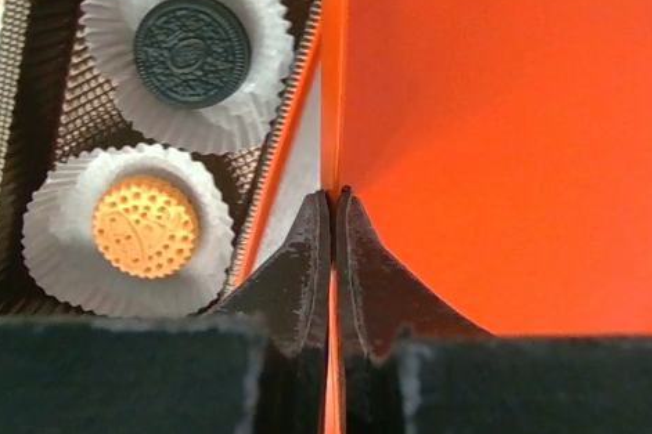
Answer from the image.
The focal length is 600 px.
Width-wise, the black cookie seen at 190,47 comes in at 46 mm.
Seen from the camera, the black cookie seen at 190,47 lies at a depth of 239 mm.
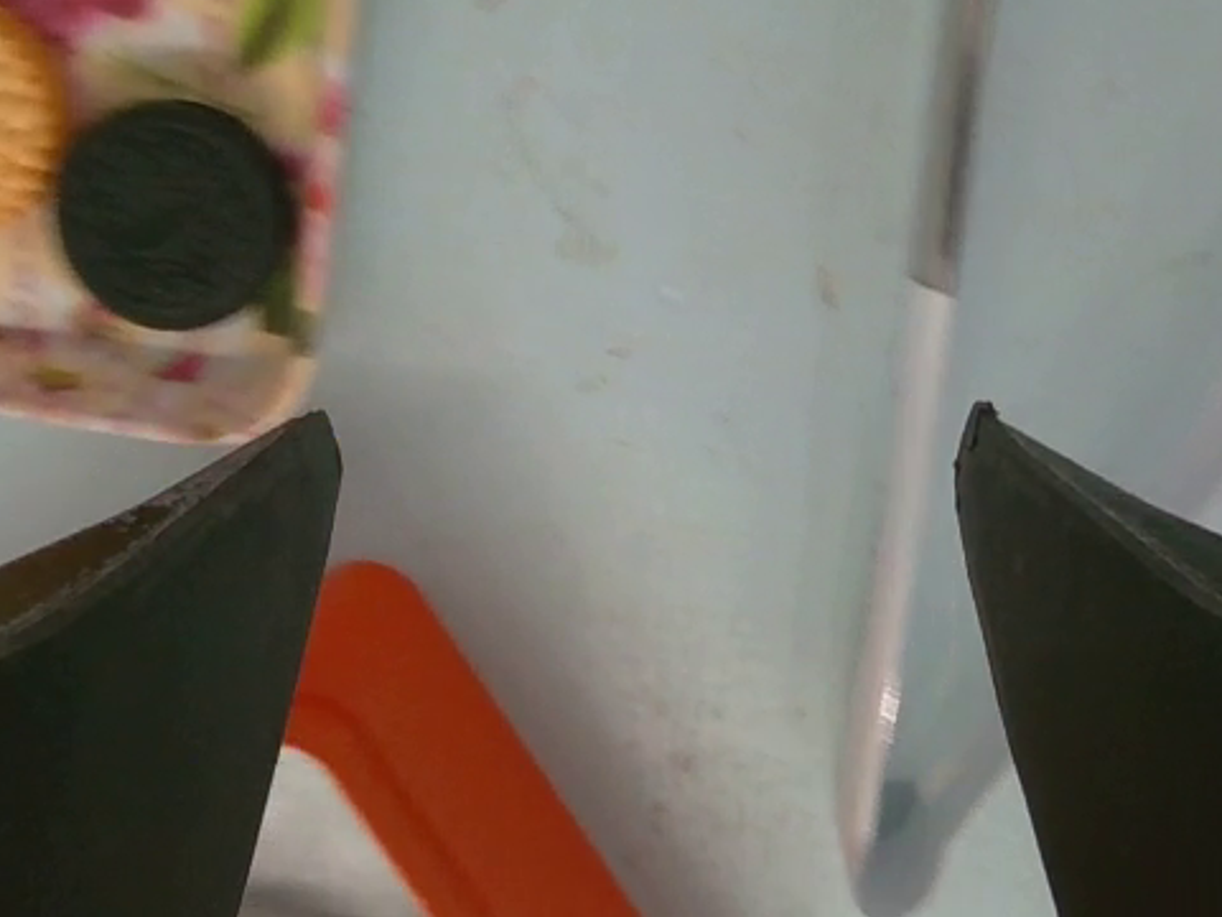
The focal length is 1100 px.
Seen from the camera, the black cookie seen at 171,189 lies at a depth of 210 mm.
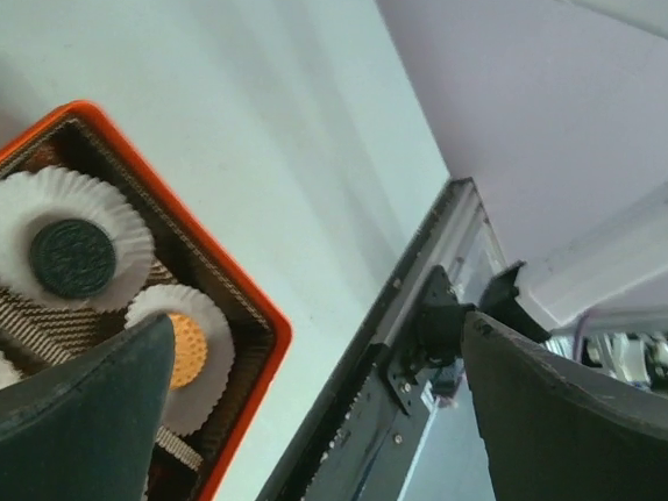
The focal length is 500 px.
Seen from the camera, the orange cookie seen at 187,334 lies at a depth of 331 mm.
